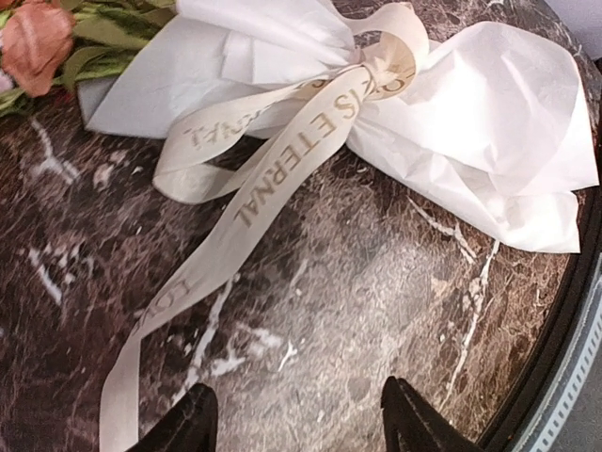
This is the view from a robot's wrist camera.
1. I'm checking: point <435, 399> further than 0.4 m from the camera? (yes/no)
no
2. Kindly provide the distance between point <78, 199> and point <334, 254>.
about 0.156 m
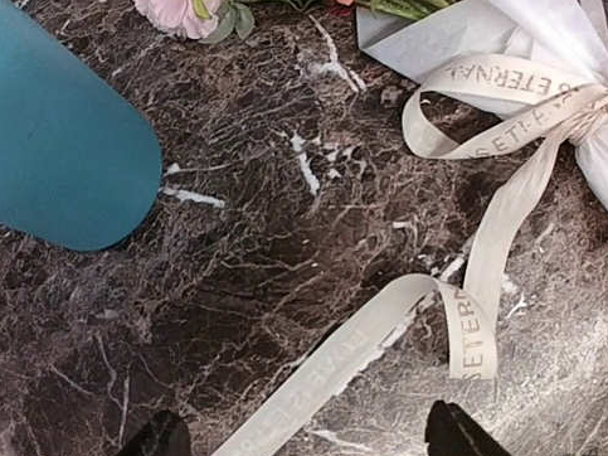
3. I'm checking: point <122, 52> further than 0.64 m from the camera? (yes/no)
no
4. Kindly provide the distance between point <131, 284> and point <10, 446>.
about 0.161 m
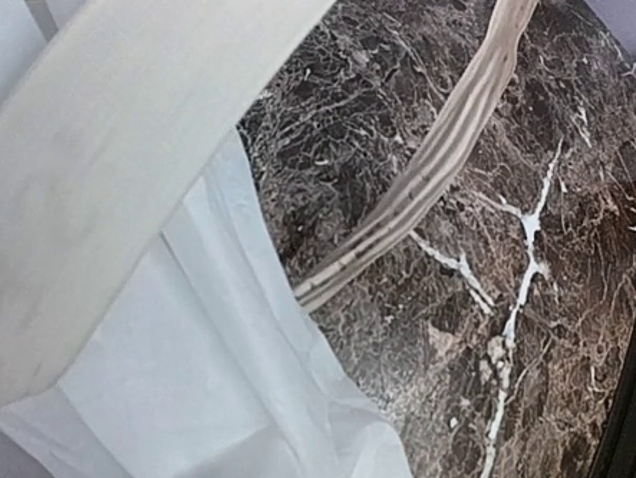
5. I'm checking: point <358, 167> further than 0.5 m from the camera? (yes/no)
no
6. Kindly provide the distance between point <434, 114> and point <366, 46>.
about 0.052 m
